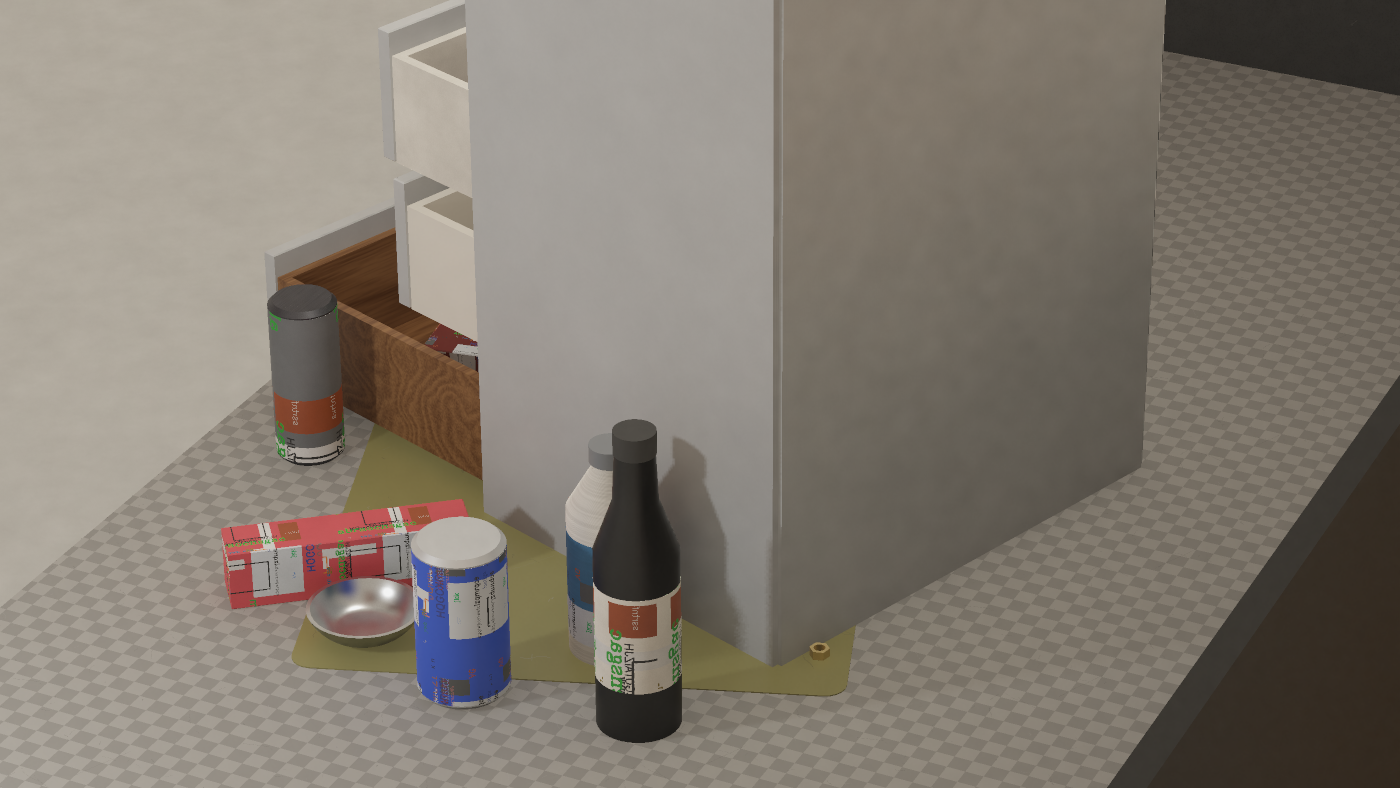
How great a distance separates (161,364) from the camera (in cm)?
469.7

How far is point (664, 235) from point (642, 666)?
0.972 ft

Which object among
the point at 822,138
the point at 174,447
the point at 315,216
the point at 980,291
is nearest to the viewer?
the point at 822,138

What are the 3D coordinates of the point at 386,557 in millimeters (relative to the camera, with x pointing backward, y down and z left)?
(-3057, 119, 228)

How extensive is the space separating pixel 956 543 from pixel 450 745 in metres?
0.425

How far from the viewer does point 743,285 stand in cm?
285.1

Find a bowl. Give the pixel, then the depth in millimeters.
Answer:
(362, 611), 3038 millimeters

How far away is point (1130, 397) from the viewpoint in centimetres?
317.5

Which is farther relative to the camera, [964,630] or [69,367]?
[69,367]

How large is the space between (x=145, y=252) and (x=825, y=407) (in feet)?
7.093

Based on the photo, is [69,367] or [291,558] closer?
[291,558]

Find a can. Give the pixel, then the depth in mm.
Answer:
(306,374), 3187 mm

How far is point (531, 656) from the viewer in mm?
2992

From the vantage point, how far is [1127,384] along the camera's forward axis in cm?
316.6

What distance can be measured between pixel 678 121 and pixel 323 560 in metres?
0.450

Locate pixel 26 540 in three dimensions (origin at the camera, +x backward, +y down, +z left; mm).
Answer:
(-4368, 152, 699)

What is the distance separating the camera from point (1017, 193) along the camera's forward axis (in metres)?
2.983

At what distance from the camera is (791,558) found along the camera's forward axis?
9.656 feet

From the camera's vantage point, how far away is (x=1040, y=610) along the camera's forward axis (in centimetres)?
304.3
